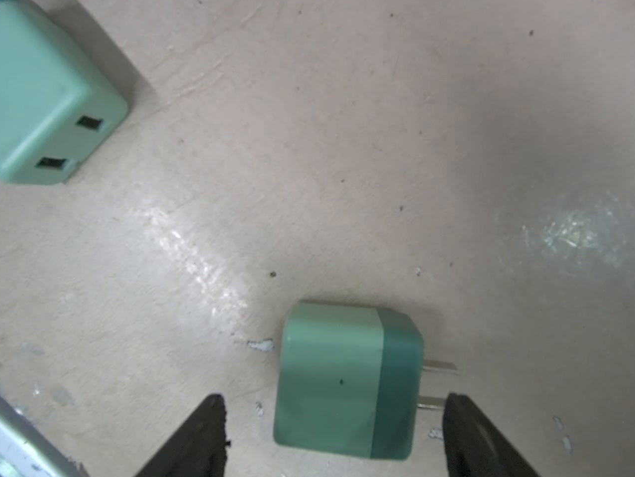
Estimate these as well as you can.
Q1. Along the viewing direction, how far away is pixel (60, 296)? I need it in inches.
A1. About 5 in

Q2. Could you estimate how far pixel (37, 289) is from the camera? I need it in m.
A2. About 0.13 m

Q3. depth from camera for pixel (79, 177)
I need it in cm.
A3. About 13 cm

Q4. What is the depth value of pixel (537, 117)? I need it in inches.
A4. About 5 in

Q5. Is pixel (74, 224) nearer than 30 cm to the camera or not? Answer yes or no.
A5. Yes

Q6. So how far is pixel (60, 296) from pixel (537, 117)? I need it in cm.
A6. About 19 cm

